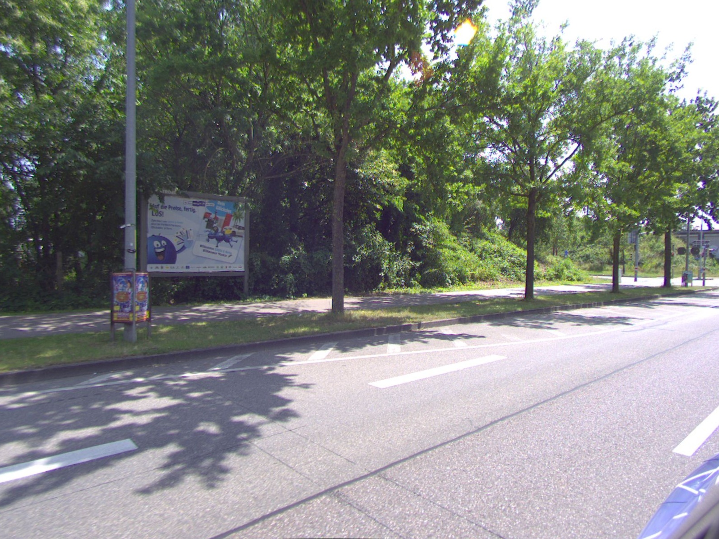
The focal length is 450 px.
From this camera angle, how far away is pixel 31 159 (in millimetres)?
12914

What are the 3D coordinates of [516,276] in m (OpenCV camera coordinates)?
(10.04, 0.47, 29.26)

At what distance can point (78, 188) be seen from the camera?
39.2ft

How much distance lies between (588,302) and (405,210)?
9.39 metres

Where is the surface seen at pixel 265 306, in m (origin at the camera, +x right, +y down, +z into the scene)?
(-2.83, 1.07, 13.28)

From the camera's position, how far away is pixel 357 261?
1875 centimetres

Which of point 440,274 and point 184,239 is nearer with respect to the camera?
point 184,239

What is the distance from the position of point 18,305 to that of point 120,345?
271 inches

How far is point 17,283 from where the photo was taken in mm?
12960

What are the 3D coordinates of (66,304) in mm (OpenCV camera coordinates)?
(-8170, 949, 11993)

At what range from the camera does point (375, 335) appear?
9.55 m

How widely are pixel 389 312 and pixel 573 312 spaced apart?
666cm

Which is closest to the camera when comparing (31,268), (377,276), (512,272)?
(31,268)

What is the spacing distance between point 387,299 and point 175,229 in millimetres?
7808

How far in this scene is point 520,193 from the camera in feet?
59.6

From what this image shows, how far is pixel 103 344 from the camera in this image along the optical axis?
7499 mm

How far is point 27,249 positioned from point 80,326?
10.9 m

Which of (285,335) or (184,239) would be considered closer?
(285,335)

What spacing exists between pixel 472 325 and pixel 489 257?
1897 cm

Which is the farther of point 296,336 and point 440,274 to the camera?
point 440,274

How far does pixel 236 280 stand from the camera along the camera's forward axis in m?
16.6

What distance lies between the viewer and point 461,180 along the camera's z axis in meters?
14.9

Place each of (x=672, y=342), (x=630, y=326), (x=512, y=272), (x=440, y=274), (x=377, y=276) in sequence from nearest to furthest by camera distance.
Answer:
(x=672, y=342)
(x=630, y=326)
(x=377, y=276)
(x=440, y=274)
(x=512, y=272)
